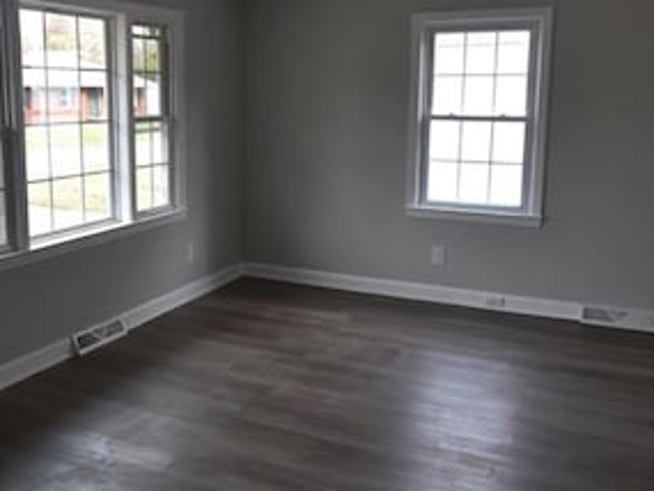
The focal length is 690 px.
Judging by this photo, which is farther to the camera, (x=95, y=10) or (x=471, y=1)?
(x=471, y=1)

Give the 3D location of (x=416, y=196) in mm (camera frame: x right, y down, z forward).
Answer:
(646, -383, 5285)

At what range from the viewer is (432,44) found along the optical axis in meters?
5.07

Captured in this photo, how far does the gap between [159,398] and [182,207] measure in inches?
70.6

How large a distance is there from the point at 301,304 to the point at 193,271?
864mm

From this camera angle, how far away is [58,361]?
3.93 metres

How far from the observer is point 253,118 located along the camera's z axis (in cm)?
563

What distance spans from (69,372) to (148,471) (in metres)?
1.18

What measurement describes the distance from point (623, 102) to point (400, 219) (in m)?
1.68

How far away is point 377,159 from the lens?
17.5 feet

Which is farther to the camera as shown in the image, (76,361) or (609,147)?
(609,147)

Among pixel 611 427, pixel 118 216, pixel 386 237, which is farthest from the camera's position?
pixel 386 237

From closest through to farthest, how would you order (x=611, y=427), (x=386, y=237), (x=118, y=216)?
(x=611, y=427)
(x=118, y=216)
(x=386, y=237)

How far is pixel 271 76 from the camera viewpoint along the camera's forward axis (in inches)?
216

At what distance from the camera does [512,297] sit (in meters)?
5.18

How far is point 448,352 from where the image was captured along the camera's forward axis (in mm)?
4376

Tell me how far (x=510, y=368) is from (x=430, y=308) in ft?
3.64

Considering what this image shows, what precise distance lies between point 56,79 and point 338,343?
234cm

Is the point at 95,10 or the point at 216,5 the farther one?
the point at 216,5

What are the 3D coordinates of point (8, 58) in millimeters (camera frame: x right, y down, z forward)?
(-1619, -948, 3296)

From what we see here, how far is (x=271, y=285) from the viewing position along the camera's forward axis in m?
5.70

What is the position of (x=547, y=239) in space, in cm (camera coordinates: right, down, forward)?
(149, -6, 501)

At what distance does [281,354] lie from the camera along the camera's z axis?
4231 mm
